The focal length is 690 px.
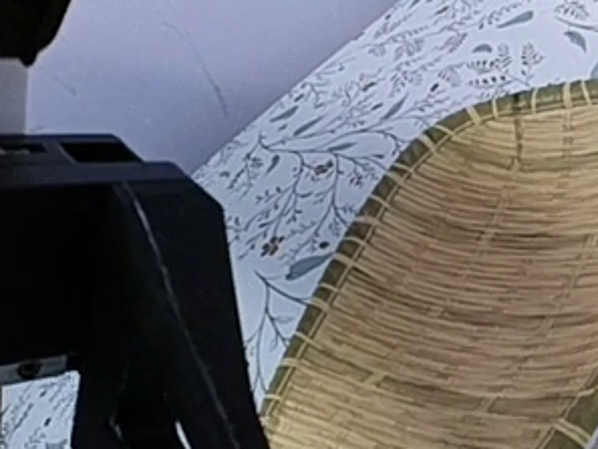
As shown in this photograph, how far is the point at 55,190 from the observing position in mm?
117

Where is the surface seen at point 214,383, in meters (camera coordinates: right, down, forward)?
(-0.014, 0.025, 0.107)

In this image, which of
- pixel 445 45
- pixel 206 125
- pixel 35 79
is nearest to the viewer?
pixel 445 45

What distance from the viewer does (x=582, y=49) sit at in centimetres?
39.2

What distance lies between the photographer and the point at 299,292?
0.374 m

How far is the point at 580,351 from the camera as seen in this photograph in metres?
0.204

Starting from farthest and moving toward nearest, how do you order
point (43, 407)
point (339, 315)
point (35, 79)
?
point (35, 79) > point (43, 407) > point (339, 315)

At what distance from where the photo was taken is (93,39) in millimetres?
647

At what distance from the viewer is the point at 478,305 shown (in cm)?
26.9

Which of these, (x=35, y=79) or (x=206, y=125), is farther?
(x=206, y=125)

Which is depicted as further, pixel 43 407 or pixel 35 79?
pixel 35 79

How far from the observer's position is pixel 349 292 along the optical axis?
11.61 inches

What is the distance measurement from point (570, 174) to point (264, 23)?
0.485m

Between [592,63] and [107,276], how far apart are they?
33.7 centimetres

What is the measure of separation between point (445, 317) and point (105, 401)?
0.556 ft

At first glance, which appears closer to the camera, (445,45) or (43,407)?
(43,407)

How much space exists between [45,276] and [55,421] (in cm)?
35.2

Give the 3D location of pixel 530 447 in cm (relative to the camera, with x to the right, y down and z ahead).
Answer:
(6.6, 6.2, 18.0)

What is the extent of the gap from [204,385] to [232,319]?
0.015 meters

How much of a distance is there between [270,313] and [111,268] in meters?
0.251

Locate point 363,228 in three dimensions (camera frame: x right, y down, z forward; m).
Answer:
(0.030, 0.002, 0.317)

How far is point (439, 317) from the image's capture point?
27.3 cm

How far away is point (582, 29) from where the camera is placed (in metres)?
0.409
